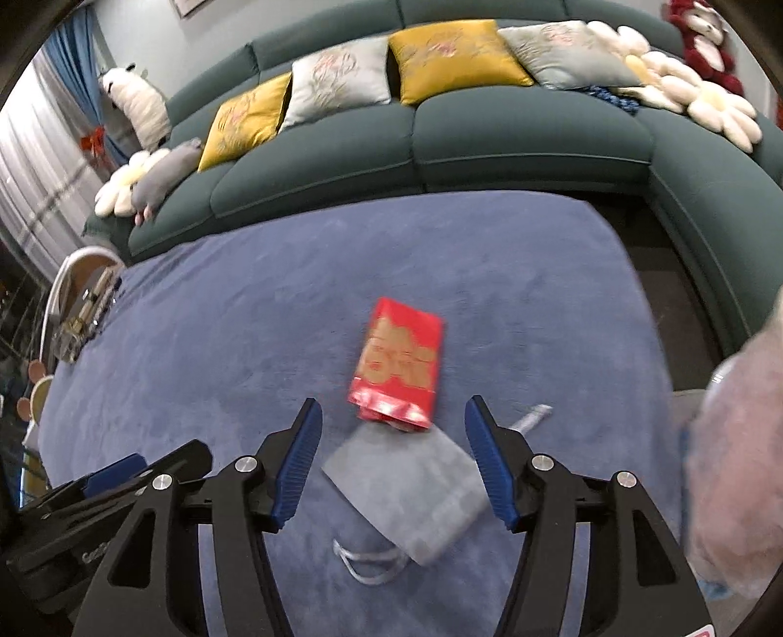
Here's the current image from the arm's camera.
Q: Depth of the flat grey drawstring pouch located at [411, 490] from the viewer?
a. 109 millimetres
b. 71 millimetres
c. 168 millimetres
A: c. 168 millimetres
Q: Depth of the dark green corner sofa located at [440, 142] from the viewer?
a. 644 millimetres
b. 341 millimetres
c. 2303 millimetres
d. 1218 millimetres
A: a. 644 millimetres
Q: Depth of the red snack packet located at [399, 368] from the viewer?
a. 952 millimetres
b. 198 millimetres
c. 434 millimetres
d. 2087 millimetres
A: b. 198 millimetres
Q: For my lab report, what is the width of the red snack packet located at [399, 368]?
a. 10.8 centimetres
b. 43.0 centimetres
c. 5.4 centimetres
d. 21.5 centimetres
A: c. 5.4 centimetres
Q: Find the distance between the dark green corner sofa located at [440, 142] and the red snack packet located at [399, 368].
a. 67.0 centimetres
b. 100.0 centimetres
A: a. 67.0 centimetres
